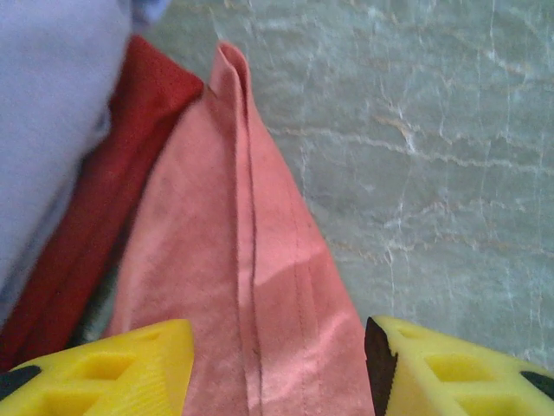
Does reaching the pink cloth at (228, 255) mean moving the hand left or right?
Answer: left
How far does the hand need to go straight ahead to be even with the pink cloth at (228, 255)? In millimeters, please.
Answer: 40
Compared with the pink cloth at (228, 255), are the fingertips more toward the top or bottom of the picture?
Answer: bottom
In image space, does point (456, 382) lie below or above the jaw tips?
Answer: below
